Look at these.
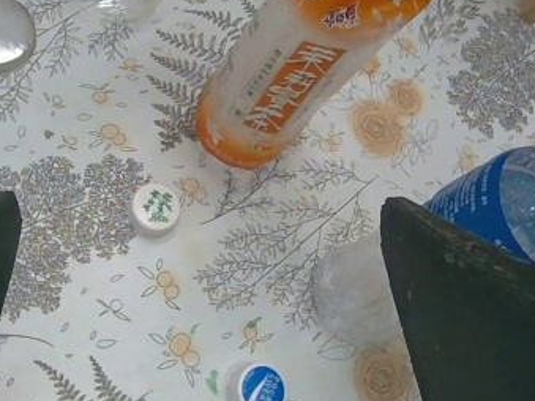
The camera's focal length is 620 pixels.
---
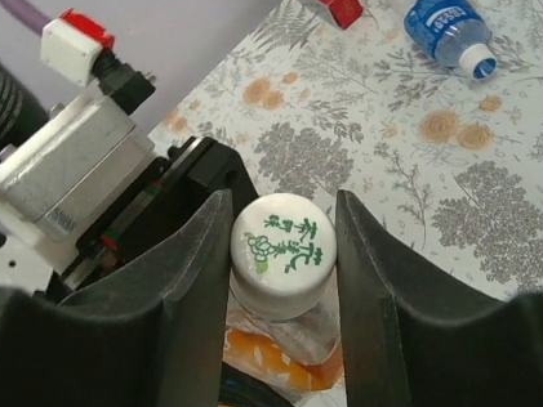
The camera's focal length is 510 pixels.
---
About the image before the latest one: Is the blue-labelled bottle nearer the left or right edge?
Right.
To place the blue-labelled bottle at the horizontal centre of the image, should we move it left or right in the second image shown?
Left.
